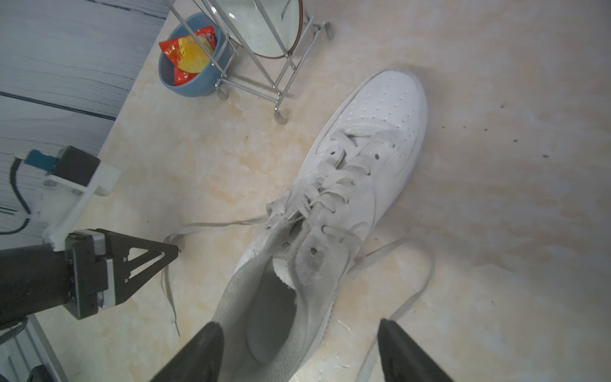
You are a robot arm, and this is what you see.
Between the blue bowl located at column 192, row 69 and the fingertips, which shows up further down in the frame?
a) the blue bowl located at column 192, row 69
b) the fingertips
b)
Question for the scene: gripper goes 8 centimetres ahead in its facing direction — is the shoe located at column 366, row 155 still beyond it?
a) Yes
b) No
a)
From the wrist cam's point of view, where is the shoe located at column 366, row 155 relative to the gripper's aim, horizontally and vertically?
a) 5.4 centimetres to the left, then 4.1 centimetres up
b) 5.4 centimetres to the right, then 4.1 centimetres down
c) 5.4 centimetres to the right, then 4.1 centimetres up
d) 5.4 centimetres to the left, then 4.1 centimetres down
c)
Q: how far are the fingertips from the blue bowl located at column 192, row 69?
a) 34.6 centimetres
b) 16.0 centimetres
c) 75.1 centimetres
a)
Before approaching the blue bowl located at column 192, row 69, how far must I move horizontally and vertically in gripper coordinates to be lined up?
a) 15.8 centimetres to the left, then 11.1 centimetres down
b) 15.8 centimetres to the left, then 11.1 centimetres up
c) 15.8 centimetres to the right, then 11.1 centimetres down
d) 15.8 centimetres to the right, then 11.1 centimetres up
b)
